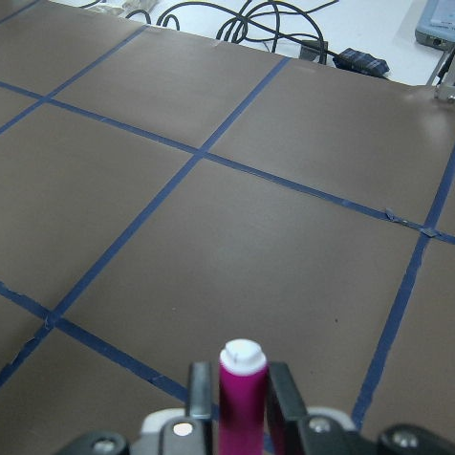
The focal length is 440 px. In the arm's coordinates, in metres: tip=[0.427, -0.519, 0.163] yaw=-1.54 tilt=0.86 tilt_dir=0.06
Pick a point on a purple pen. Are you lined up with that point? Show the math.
Purple pen: at (244, 367)
Going straight down, the gripper lands at: (238, 392)
Offset right in the picture ≈ 0.002 m
Offset up in the picture ≈ -0.002 m
Picture right, in the arm's axes = (cos(yaw), sin(yaw)) = (cos(-1.54), sin(-1.54)) = (0.031, -1.000)
Picture up, in the arm's axes = (-sin(yaw), cos(yaw)) = (1.000, 0.031)
Move = offset right × picture right + offset up × picture up = 0.002 × (0.031, -1.000) + (-0.002) × (1.000, 0.031) = (-0.002, -0.002) m
Target = tip + move = (0.427, -0.519) + (-0.002, -0.002) = (0.425, -0.521) m
Length of the move = √((-0.002)² + (-0.002)²) = 0.003 m
Lined up (within 0.02 m)? 0.003 < 0.02, so yes
